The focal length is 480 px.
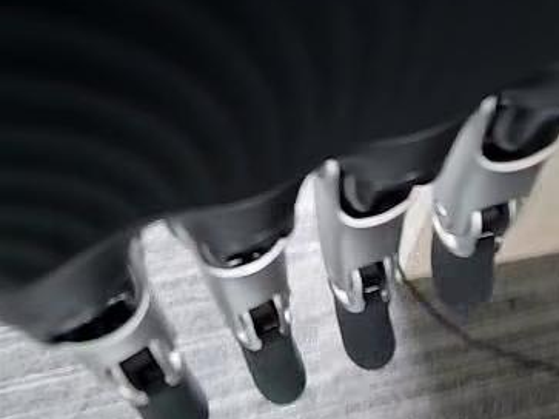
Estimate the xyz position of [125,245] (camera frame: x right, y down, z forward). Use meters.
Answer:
(-0.022, 0.005, 0.069)

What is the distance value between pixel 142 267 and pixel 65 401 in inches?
23.39

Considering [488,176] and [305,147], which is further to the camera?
[488,176]

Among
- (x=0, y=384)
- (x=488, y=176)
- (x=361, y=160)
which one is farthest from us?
(x=0, y=384)

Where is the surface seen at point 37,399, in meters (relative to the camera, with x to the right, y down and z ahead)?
(-0.289, 0.228, 0.582)

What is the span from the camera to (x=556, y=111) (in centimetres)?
8.5

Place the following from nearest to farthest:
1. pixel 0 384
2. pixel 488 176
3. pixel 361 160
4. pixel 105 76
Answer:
1. pixel 105 76
2. pixel 361 160
3. pixel 488 176
4. pixel 0 384

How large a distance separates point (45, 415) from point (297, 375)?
55.1cm

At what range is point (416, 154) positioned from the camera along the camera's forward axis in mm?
75

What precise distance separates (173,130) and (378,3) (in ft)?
0.086

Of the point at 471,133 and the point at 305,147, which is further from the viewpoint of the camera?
the point at 471,133

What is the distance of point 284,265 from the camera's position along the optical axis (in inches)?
3.81

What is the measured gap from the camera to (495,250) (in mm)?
135

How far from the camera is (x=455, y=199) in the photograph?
11.7cm

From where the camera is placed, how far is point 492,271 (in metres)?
0.143

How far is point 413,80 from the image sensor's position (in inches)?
2.40

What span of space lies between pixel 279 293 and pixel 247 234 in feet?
0.089

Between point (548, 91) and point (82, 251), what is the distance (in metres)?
0.073

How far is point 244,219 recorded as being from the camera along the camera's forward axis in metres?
0.074

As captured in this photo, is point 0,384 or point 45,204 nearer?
point 45,204

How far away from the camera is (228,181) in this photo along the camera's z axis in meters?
0.060

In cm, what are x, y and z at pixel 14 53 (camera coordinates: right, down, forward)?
(-2.5, -1.5, 4.5)
